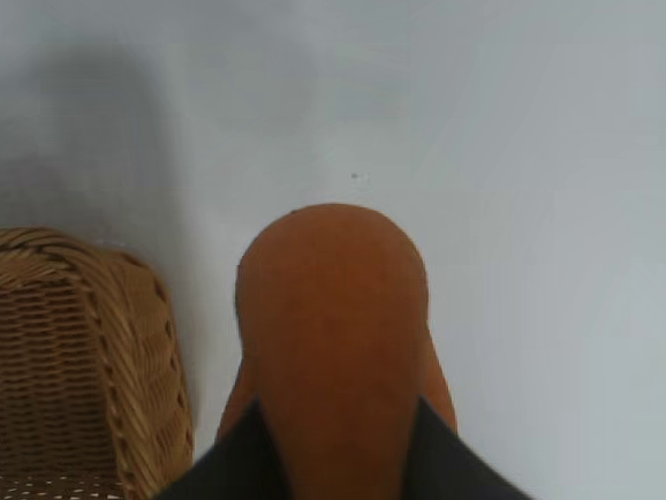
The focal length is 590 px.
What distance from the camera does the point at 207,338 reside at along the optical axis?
34.0cm

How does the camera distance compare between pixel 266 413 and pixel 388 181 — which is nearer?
pixel 266 413

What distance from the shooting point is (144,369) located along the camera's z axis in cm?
26.3

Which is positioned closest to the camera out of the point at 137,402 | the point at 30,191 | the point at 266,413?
the point at 266,413

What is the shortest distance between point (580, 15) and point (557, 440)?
214 millimetres

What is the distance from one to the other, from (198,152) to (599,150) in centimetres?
20.8

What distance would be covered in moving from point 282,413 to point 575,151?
24.8 cm

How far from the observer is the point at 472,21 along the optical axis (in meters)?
0.291

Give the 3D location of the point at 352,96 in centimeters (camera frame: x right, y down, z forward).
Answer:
(1.0, -8.0, 30.6)

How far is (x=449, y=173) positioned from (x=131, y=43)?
0.188 meters

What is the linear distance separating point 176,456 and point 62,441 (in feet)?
0.376

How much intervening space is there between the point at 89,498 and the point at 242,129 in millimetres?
229

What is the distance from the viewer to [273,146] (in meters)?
0.318

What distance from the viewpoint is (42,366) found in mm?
360

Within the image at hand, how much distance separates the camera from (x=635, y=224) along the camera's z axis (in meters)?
0.290

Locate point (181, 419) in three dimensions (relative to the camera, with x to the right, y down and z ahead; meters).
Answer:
(-0.078, 0.088, 0.309)

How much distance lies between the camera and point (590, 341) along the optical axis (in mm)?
302

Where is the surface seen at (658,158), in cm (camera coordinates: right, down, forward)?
(15.6, -4.4, 28.4)

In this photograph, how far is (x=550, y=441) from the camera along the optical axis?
0.312 meters

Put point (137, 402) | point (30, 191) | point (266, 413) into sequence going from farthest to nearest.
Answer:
point (30, 191)
point (137, 402)
point (266, 413)

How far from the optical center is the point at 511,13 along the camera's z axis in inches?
11.31

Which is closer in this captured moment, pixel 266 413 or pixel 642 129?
pixel 266 413
